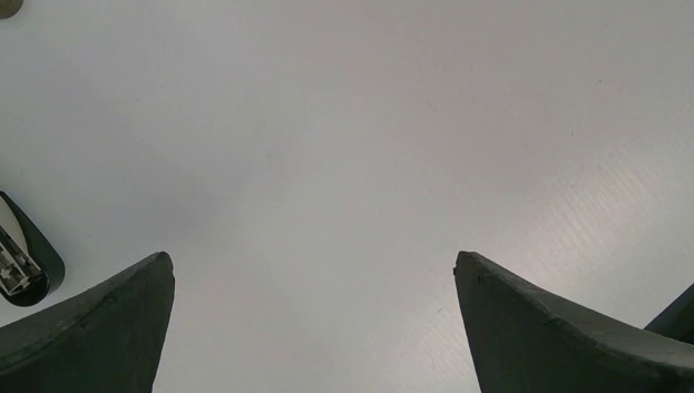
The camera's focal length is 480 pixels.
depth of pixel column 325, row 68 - 28.9 cm
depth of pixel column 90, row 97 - 27.4 cm
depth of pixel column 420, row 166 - 29.2 cm
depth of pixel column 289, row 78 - 28.6 cm
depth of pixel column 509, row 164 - 29.8 cm
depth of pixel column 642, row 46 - 30.8 cm
